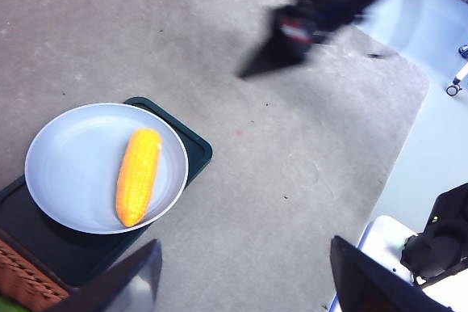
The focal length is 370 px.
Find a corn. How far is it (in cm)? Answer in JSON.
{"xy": [138, 175], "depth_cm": 48.1}
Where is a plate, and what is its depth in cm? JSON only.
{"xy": [68, 162], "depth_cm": 50.4}
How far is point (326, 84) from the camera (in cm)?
75.2
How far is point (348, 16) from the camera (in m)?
0.41
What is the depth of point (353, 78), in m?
0.79
